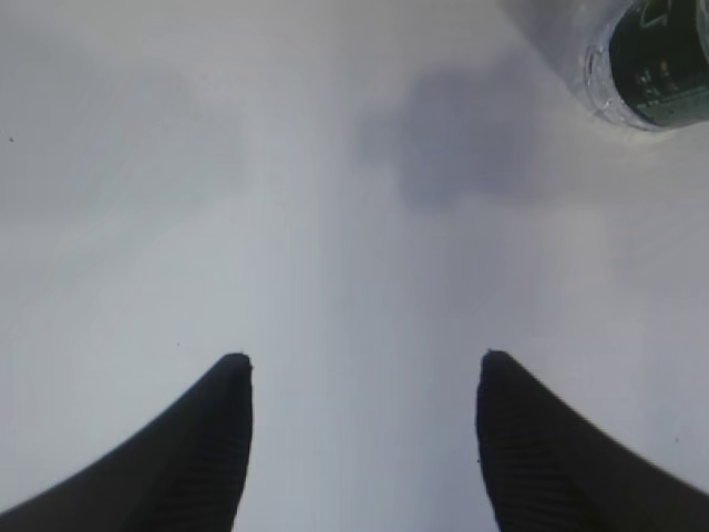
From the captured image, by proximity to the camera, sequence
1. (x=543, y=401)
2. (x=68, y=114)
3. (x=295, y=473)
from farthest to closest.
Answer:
(x=295, y=473), (x=68, y=114), (x=543, y=401)

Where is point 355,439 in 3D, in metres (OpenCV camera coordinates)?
(0.000, 0.092, 0.263)

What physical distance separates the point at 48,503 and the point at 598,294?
25.5 cm

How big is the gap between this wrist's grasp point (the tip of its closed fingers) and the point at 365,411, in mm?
150

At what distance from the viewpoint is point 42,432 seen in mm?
250

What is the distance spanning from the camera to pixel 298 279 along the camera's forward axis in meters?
0.25

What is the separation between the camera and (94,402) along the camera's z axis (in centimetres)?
25.1

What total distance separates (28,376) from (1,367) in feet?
0.04

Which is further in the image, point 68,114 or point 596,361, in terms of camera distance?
point 596,361

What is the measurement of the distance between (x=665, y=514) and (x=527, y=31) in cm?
23.5

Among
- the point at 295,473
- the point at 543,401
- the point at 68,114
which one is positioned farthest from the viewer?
the point at 295,473

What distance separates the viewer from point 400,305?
0.852ft

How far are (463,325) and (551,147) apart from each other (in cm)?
9.4

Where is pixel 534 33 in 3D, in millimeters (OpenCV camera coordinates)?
(83, -99, 254)

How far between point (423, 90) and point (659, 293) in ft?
0.50

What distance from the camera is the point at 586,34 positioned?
25.6cm

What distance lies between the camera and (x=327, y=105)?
0.25 meters

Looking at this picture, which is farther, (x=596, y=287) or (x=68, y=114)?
(x=596, y=287)

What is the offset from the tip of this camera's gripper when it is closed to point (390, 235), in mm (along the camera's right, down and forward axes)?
(15, -37, 136)

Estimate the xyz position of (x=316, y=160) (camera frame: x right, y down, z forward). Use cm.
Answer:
(-1.8, -4.0, 25.0)

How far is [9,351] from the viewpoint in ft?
0.81

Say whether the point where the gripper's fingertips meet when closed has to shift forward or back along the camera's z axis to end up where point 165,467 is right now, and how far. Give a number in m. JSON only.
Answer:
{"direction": "back", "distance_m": 0.044}

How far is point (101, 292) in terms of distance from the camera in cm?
24.7

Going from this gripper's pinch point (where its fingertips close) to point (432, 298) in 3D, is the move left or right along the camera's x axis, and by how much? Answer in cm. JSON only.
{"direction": "right", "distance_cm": 3.5}

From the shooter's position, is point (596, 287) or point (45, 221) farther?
point (596, 287)

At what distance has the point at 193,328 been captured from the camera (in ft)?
0.83

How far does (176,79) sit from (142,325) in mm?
111
